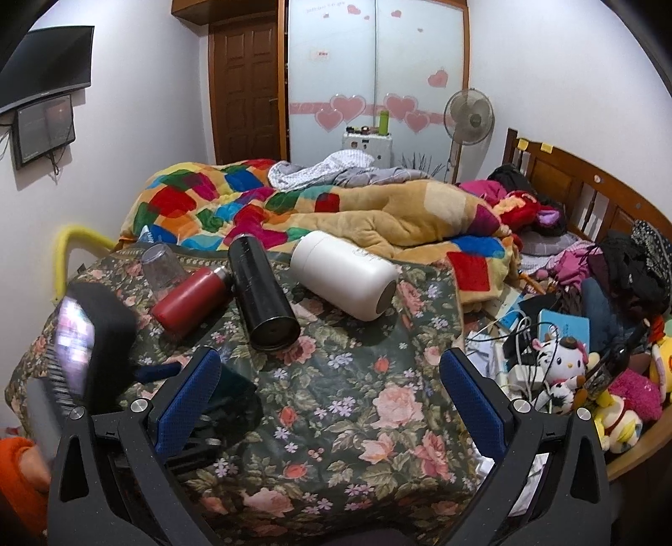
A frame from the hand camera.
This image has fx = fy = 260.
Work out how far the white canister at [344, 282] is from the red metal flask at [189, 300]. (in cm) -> 19.8 cm
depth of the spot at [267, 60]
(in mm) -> 1867 mm
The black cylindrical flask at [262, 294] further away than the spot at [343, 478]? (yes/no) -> yes
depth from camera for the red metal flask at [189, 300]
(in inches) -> 11.7 in
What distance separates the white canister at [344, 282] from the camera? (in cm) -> 30.3 cm
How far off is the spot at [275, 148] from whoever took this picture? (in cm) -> 246.8 cm
